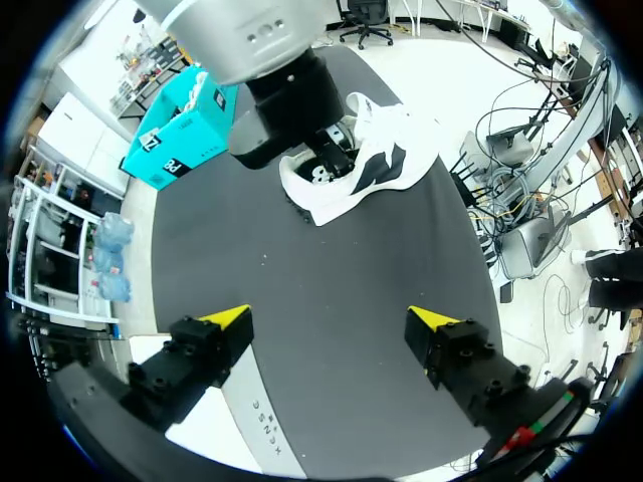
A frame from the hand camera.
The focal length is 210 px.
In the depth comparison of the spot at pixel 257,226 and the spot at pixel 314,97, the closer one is the spot at pixel 314,97.
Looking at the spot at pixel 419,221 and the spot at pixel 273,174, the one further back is the spot at pixel 273,174.
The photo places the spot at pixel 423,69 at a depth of 1362 mm.
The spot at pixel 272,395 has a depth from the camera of 279 mm.
